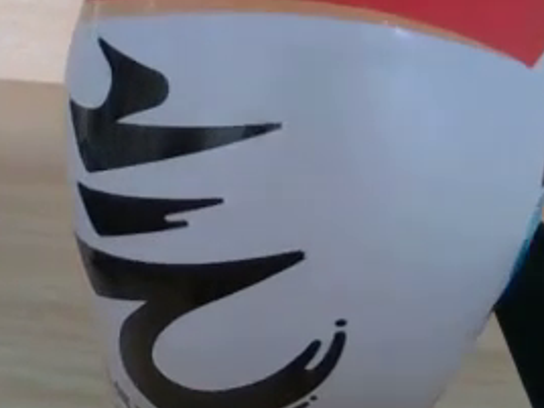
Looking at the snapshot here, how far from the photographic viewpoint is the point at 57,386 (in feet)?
0.777

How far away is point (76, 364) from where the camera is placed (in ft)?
0.815

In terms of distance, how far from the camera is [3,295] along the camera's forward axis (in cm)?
27.8

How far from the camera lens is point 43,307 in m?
0.275

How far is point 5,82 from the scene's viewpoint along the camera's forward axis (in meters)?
0.446

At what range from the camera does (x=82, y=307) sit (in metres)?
0.278

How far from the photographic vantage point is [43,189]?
359mm
